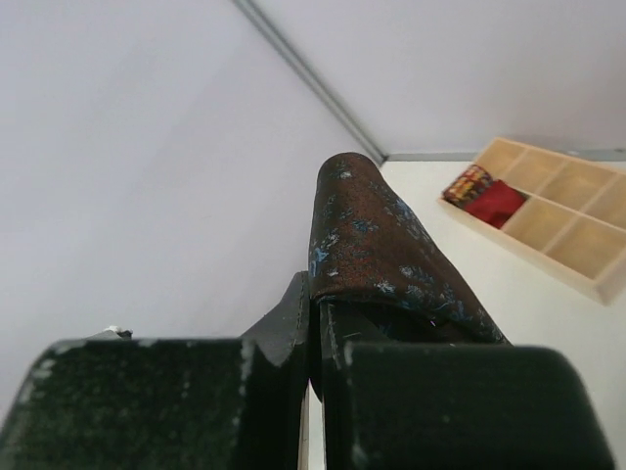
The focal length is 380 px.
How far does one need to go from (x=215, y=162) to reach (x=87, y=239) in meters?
0.28

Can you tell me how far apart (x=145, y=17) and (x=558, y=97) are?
28.06 inches

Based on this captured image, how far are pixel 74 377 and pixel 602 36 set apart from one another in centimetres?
63.0

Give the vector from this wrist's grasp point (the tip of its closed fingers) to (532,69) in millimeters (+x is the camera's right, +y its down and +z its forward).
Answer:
(324, -258, 408)

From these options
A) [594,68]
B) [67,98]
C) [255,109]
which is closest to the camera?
[594,68]

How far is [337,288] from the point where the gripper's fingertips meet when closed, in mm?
41

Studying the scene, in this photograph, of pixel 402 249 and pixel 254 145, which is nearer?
pixel 402 249

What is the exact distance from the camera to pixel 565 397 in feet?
0.11

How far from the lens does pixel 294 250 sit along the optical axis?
0.95 metres

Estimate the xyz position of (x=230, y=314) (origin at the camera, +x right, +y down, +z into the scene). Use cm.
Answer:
(-19.1, 18.6, 87.5)

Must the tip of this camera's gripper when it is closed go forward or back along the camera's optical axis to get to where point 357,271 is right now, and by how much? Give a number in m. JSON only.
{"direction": "back", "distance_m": 0.037}

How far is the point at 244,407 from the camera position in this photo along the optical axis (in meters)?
0.04

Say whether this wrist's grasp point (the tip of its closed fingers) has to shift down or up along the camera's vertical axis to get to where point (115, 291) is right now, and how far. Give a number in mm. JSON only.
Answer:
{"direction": "down", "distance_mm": 95}

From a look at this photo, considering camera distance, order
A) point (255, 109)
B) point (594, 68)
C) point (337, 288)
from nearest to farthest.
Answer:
point (337, 288)
point (594, 68)
point (255, 109)

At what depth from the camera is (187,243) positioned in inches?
31.38

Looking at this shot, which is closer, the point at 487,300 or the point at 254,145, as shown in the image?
the point at 487,300

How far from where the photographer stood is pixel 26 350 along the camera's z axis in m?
0.67

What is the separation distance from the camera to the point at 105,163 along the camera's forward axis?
2.273 ft

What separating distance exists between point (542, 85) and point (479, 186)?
173 millimetres

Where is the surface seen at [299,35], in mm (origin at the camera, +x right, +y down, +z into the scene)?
(-29, -410, 795)

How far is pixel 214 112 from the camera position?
790 millimetres

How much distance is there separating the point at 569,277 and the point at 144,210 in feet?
2.36

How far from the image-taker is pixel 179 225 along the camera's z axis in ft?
2.57

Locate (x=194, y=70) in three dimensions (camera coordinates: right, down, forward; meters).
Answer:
(-0.236, -0.320, 0.756)

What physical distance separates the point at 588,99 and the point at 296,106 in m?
0.57

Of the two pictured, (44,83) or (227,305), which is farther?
(227,305)

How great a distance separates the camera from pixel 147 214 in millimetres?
746
